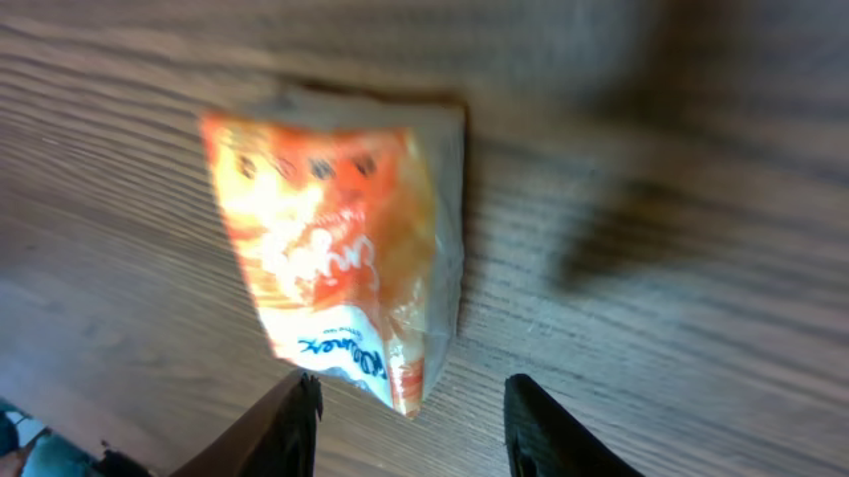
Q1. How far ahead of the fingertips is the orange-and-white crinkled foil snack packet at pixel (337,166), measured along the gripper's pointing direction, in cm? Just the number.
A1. 0.7

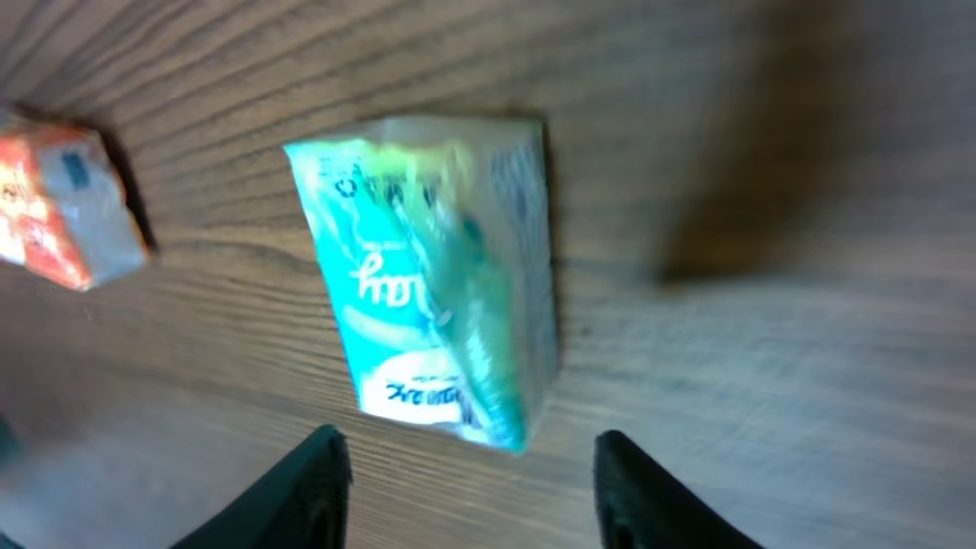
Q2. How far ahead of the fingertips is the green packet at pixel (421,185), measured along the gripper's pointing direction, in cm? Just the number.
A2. 1.3

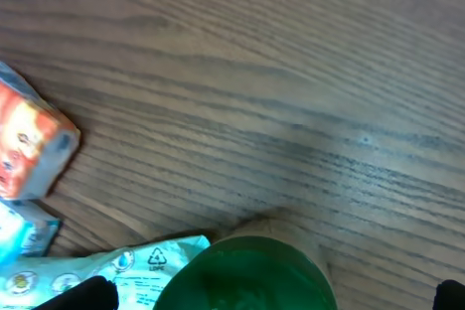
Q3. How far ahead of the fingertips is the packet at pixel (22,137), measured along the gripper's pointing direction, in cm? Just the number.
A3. 8.7

